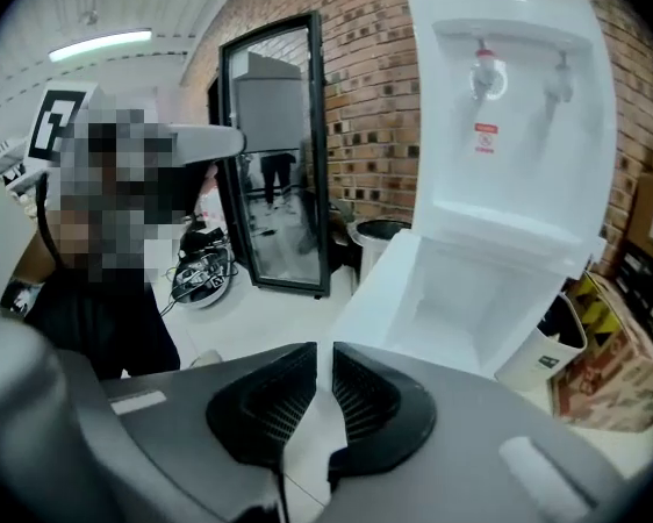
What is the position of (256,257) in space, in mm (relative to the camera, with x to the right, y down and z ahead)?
(-307, -17, 732)

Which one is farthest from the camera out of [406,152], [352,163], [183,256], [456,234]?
[183,256]

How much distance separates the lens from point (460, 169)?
20.9 cm

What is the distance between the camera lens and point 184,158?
101 millimetres

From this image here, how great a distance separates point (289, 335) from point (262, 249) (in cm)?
36.6

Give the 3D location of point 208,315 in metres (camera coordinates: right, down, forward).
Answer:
(-0.520, 0.242, 0.670)

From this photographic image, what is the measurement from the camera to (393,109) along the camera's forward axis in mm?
498

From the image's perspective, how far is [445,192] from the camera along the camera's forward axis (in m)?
0.230

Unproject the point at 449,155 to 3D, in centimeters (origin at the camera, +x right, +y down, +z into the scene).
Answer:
(18.3, -15.7, 20.4)

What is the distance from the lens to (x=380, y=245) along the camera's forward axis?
0.549 meters

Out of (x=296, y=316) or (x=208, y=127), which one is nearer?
(x=208, y=127)

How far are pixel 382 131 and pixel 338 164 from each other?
25.2 centimetres

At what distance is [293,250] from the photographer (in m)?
0.686

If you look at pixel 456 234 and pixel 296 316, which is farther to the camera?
pixel 296 316

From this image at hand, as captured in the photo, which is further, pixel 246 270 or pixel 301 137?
pixel 246 270

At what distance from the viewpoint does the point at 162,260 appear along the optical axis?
981 millimetres

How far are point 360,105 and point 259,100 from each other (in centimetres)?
39.7

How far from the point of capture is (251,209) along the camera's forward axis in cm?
62.7

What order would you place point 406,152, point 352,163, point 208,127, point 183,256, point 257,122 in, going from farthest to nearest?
point 183,256
point 352,163
point 406,152
point 257,122
point 208,127

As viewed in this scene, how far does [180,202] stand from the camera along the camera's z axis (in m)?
0.136

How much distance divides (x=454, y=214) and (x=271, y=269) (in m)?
0.697

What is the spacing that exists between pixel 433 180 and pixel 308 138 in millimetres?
410

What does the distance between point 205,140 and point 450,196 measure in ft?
1.047
